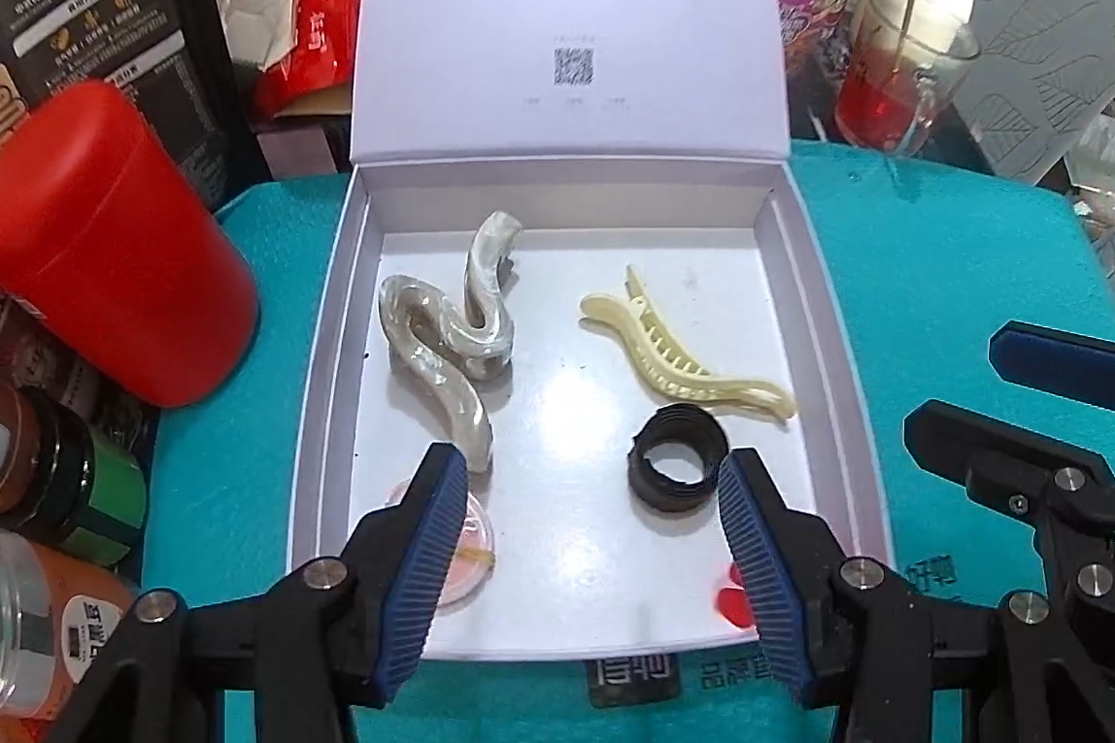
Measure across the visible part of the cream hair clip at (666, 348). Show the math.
Actual size ~ 9.4 cm
Endpoints: (596, 292), (748, 413)
Apparent size = sqrt((748 - 596)**2 + (413 - 292)**2) = 194 px
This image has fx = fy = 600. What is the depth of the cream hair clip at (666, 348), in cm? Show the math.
Distance = focal length * actual size / apparent size = 600 * 9.4 / 194 = 29.1 cm
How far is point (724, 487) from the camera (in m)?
0.118
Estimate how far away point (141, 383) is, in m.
0.238
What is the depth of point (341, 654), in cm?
6.7
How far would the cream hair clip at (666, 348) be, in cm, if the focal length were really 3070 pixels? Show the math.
Distance = focal length * actual size / apparent size = 3070 * 9.4 / 194 = 148.8 cm
